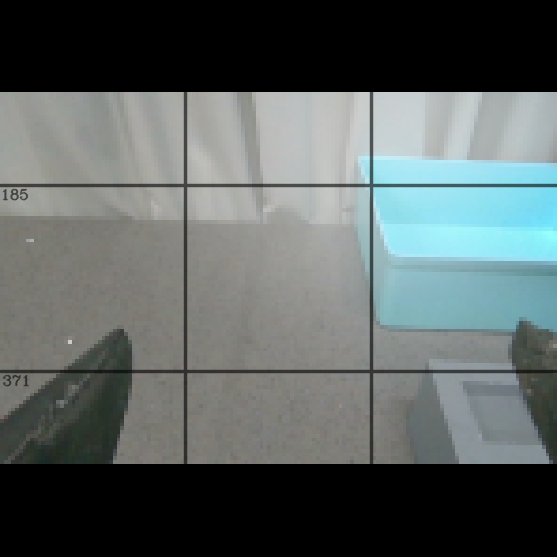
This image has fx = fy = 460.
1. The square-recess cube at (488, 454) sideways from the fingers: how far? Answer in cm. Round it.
13 cm right
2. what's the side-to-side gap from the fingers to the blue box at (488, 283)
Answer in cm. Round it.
20 cm right
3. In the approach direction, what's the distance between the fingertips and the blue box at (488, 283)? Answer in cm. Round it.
29 cm
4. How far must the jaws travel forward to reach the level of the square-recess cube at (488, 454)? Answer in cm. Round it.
10 cm
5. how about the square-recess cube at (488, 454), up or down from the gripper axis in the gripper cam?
down
